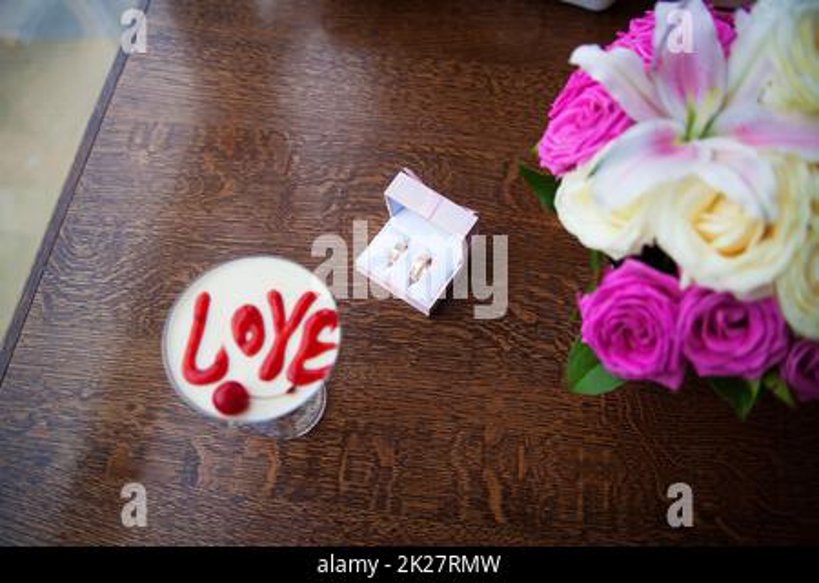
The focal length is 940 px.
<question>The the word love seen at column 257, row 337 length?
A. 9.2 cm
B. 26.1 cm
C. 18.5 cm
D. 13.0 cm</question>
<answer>A.</answer>
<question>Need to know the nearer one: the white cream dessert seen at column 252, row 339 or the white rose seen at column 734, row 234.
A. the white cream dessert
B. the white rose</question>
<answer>B.</answer>
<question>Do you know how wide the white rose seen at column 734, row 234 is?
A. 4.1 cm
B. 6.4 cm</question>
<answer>B.</answer>
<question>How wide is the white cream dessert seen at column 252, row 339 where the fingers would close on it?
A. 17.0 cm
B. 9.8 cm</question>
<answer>B.</answer>
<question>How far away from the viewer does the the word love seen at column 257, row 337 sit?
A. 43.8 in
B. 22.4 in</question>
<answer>B.</answer>
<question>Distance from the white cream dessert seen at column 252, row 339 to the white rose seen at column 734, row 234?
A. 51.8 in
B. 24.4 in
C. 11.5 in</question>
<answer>C.</answer>
